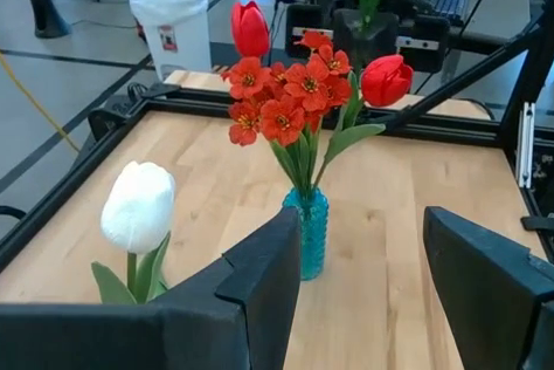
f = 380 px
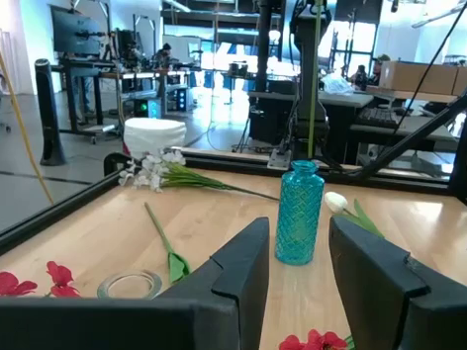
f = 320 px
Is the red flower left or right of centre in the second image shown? left
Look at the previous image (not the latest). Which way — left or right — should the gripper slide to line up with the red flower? right
